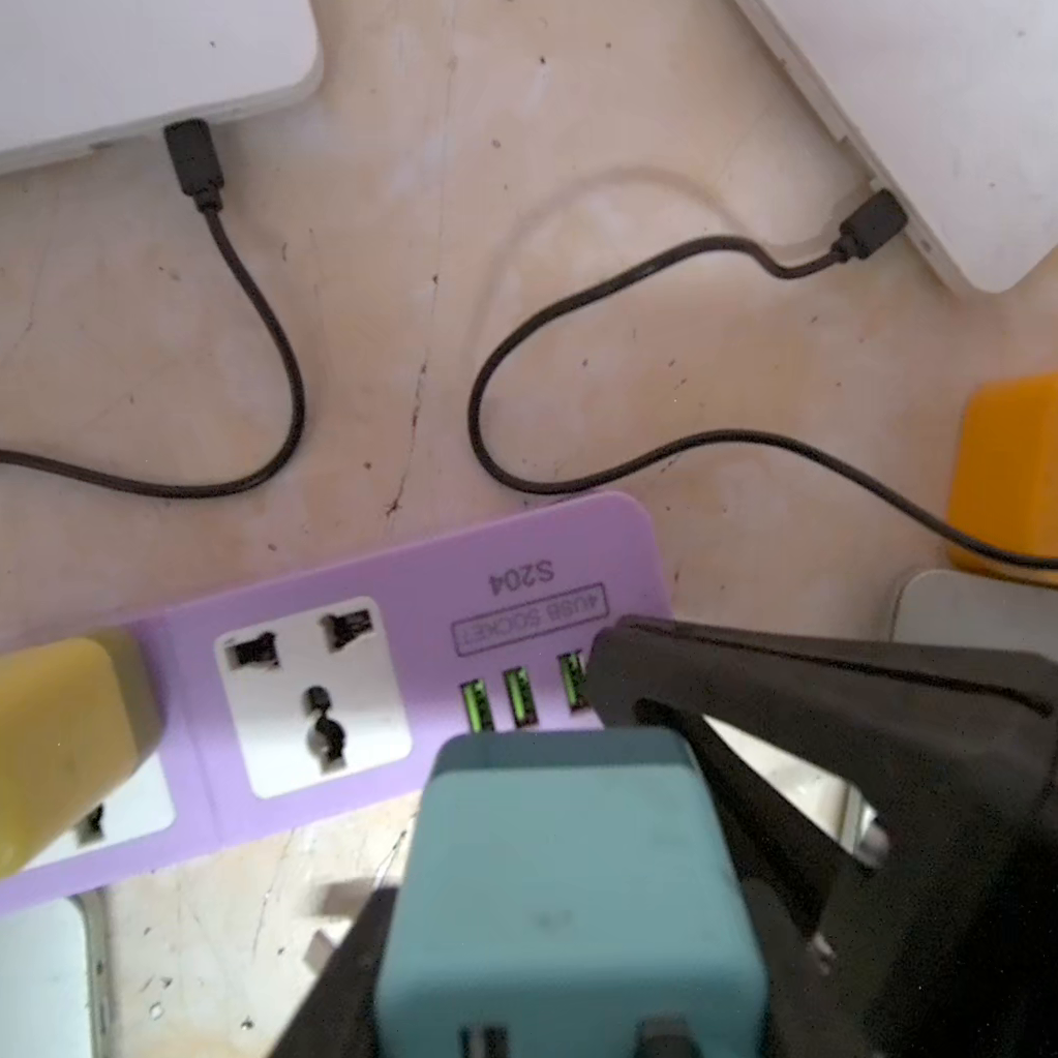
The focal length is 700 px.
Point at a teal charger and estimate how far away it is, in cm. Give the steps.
Pixel: (572, 918)
Endpoints: (385, 949), (754, 937)
Size in pixels = sqrt((754 - 385)^2 + (949 - 937)^2) = 369 px
True size ≈ 4.3 cm
Distance = focal length * true size / size in pixels = 700 * 4.3 / 369 = 8.2 cm
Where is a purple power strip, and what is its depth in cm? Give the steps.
Pixel: (504, 596)
Endpoints: (261, 584), (331, 815)
Size in pixels = sqrt((331 - 261)^2 + (815 - 584)^2) = 241 px
True size ≈ 4.8 cm
Distance = focal length * true size / size in pixels = 700 * 4.8 / 241 = 13.9 cm
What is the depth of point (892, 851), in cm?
9.5
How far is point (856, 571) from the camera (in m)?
0.190
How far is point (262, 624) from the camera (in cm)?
14.3
